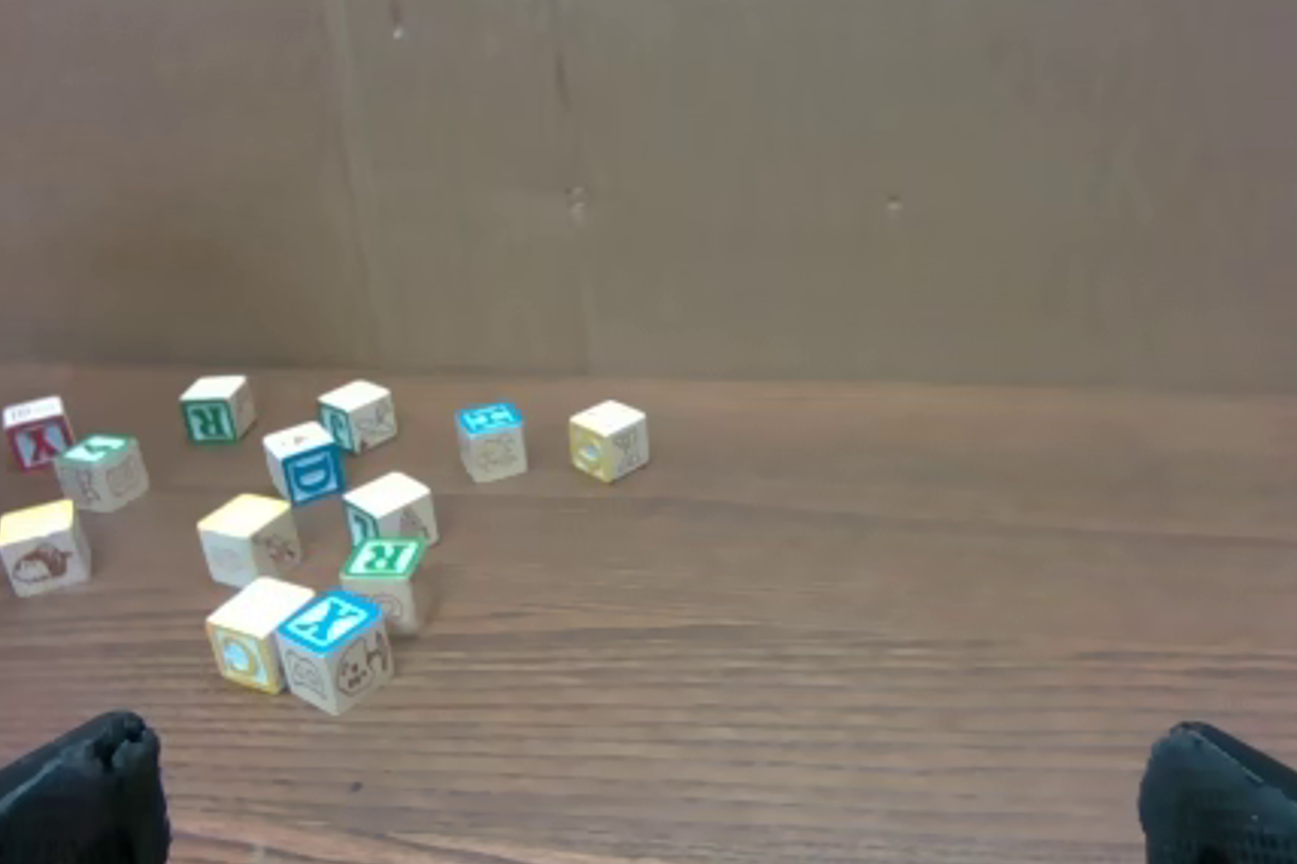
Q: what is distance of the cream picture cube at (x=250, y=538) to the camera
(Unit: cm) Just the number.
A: 43.4
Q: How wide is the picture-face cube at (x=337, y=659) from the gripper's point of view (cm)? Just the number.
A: 4.2
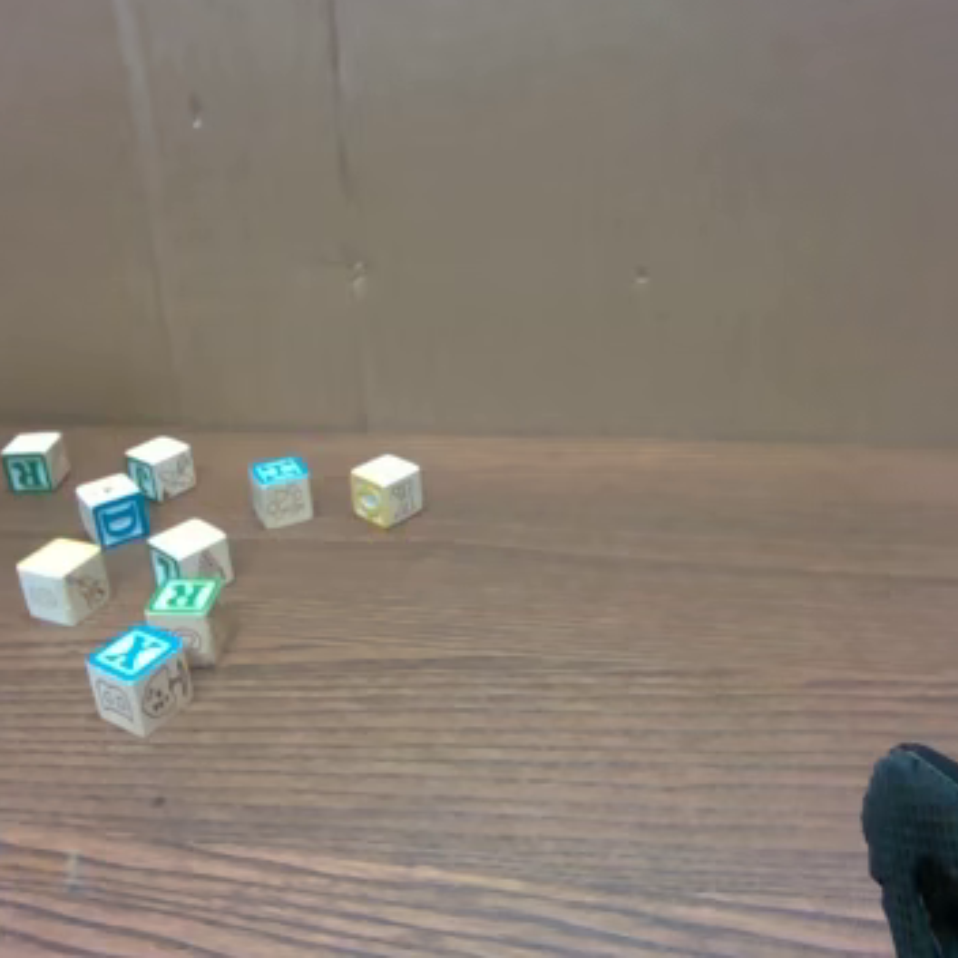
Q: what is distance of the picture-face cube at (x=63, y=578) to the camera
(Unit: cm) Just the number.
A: 43.3
